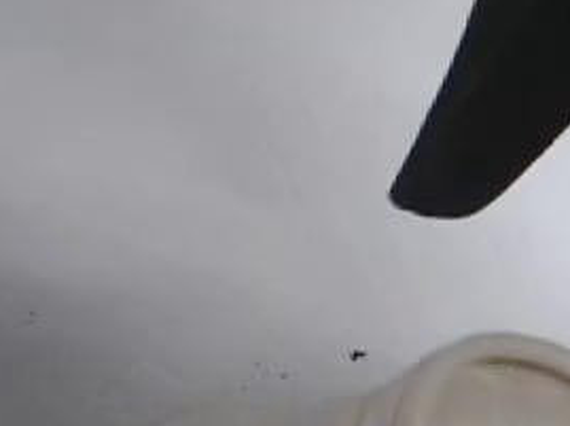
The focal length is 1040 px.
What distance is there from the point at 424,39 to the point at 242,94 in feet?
0.206

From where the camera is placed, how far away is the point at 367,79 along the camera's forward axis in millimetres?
312

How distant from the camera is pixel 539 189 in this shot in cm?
32.1

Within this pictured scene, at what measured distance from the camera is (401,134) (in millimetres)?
310

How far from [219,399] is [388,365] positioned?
0.162 ft

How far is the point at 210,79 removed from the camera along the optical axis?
0.977ft

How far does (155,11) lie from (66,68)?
0.031 m

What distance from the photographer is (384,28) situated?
319mm

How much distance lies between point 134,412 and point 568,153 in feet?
0.522

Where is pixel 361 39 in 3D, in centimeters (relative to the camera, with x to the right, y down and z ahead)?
(2.3, -5.2, 31.5)

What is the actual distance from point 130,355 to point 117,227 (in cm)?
3.4

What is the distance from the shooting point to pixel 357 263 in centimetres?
29.4

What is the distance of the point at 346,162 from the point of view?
0.991ft

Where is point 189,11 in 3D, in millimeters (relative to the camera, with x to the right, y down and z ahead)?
(-27, -56, 302)

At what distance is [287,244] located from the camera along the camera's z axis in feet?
0.948

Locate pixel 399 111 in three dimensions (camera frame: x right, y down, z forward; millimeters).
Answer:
(34, -30, 312)

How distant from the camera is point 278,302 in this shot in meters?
0.283

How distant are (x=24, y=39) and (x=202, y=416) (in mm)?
111
